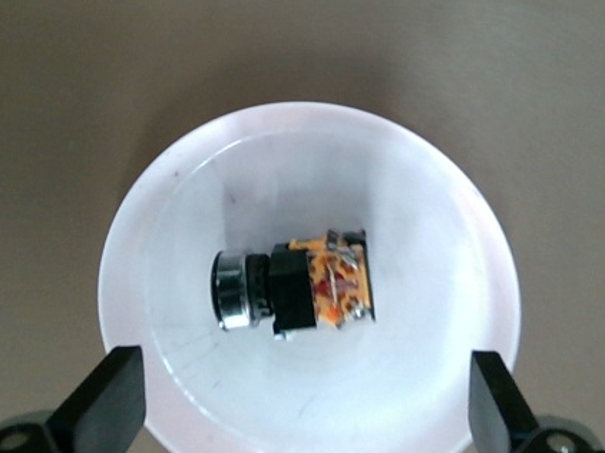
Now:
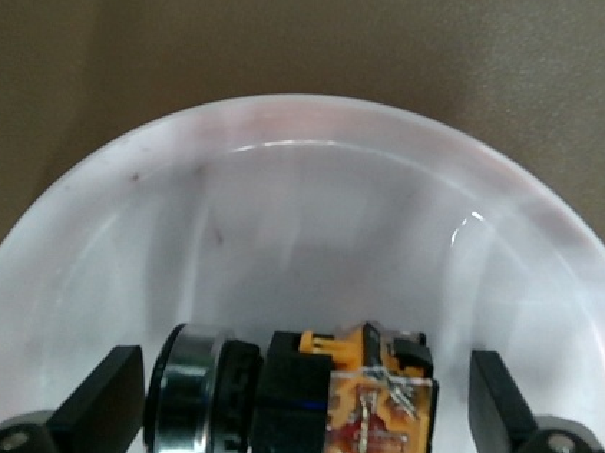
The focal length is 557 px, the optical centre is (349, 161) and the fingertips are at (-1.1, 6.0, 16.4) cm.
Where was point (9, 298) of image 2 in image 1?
[120, 260]
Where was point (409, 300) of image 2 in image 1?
[350, 210]
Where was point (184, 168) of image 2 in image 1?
[204, 162]
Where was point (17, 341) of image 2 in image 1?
[129, 288]
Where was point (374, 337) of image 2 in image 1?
[334, 236]
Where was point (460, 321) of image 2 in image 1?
[383, 216]
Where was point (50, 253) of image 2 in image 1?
[137, 229]
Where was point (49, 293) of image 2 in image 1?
[141, 253]
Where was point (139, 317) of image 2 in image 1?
[195, 255]
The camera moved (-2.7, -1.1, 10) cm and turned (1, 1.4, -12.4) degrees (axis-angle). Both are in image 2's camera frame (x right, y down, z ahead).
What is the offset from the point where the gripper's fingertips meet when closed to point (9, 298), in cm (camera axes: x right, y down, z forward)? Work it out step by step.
Match in image 1: (120, 260)
Lens distortion: small
With the camera's turn undone = (120, 260) rotated by (-1, -1.4, 12.4) degrees = (86, 217)
Shift in y = 217 − 298 = -81 px
Pixels from centre = 217 − 161 = 56 px
Depth = (focal length × move down − pixels from centre × move ahead) / shift = (557 × (-1.1) − 56 × 10) / (-81) = (-612.7 − 560) / (-81) = -1172.7 / (-81) = 14.5 cm
Right of the camera = (x − centre x) × depth / focal length = (9 − 349) × 14.5 / 557 = -8.9 cm
Down from the camera = (y − centre y) × depth / focal length = (298 − 161) × 14.5 / 557 = 3.6 cm
From the fingertips = (right, down, depth) − fingertips = (-8.9, 3.6, 14.5) − (-1.1, 6.0, 16.4) = (-7.8, -2.4, -1.9) cm
Would the fingertips close on that exact spot? no
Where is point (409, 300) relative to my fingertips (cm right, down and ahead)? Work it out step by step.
Match in image 1: (350, 210)
Lens distortion: small
With the camera's turn undone = (350, 210) rotated by (-1, -1.4, 12.4) degrees = (325, 217)
Shift in x = 325 − 409 = -84 px
Pixels from centre = 325 − 349 = -24 px
Depth = (focal length × move right − pixels from centre × move ahead) / shift = (557 × (-2.7) − (-24) × 10) / (-84) = (-1503.9 − (-240)) / (-84) = -1263.9 / (-84) = 15.0 cm
Right of the camera = (x − centre x) × depth / focal length = (409 − 349) × 15.0 / 557 = 1.6 cm
Down from the camera = (y − centre y) × depth / focal length = (300 − 161) × 15.0 / 557 = 3.7 cm
From the fingertips = (right, down, depth) − fingertips = (1.6, 3.7, 15.0) − (-1.1, 6.0, 16.4) = (2.7, -2.3, -1.4) cm
Would the fingertips close on that exact spot? no
